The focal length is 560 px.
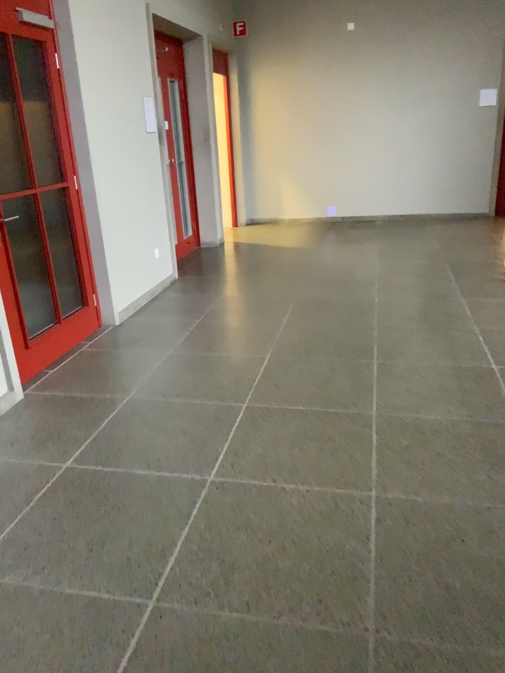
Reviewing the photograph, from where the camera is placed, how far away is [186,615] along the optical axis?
1.73 meters

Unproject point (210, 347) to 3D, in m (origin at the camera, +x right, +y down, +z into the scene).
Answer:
(-0.28, 0.12, 3.84)

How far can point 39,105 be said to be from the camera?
354 cm

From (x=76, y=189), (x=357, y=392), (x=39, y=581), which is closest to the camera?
(x=39, y=581)

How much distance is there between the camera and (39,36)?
3.48 meters

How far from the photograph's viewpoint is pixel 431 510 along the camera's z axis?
2150mm

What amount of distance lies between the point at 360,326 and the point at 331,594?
8.30ft

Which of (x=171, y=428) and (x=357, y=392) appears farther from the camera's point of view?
(x=357, y=392)

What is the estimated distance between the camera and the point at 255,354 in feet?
12.0

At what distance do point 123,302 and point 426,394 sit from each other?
2.58 m

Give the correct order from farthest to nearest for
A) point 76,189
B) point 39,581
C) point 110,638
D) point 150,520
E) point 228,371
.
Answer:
point 76,189 → point 228,371 → point 150,520 → point 39,581 → point 110,638

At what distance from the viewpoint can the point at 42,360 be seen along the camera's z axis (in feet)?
11.7

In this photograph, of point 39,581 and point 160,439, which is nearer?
point 39,581

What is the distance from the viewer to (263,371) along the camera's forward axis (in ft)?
11.2

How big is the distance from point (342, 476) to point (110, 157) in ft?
10.1

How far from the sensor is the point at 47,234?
3.78 metres

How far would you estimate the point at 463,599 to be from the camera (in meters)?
1.74

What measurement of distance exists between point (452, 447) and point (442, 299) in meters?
2.29

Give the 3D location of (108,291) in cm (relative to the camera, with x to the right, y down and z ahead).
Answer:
(-110, -29, 427)

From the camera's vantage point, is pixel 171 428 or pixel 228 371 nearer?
pixel 171 428

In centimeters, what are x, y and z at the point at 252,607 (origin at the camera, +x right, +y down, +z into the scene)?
(0, 88, 175)

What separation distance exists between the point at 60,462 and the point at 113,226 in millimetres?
2262

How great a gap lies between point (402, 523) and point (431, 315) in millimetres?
2459
